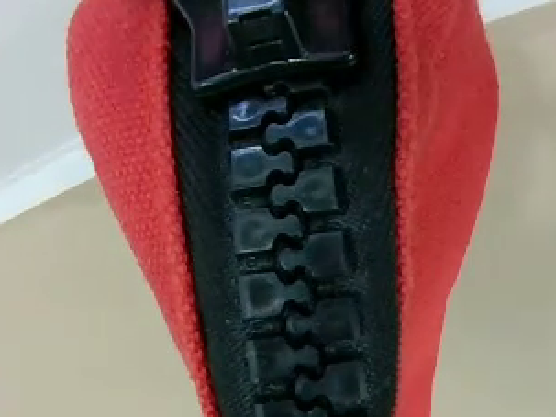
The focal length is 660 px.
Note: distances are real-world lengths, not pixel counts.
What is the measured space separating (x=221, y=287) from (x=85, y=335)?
1.099 feet

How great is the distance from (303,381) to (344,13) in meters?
0.043

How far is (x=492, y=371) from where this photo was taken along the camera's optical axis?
32.5 cm

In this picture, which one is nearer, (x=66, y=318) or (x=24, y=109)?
(x=24, y=109)

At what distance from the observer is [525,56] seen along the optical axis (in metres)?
0.284

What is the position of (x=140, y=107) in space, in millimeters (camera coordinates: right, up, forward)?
(-17, 13, 81)

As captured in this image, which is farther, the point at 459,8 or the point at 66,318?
the point at 66,318

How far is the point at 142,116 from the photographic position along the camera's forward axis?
0.081m

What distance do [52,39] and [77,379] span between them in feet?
0.671

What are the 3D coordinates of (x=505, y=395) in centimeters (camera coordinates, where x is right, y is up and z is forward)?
(12.0, -9.7, 32.6)

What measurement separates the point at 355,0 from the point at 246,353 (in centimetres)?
4.4

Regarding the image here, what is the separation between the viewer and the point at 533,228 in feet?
0.992

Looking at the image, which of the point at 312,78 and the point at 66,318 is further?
the point at 66,318

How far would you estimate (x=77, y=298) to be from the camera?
37.8 cm

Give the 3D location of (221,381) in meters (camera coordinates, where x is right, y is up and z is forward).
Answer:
(-0.007, -0.020, 0.077)

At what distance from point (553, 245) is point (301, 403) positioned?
264 millimetres

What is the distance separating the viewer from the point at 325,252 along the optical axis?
7.0 cm

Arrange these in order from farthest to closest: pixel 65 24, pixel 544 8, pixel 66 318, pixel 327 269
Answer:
pixel 66 318 > pixel 65 24 > pixel 544 8 > pixel 327 269

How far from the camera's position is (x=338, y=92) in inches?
2.96

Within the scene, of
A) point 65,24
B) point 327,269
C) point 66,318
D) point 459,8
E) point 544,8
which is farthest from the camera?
point 66,318

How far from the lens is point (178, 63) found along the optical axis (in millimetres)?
81

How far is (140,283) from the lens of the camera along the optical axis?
1.196 ft
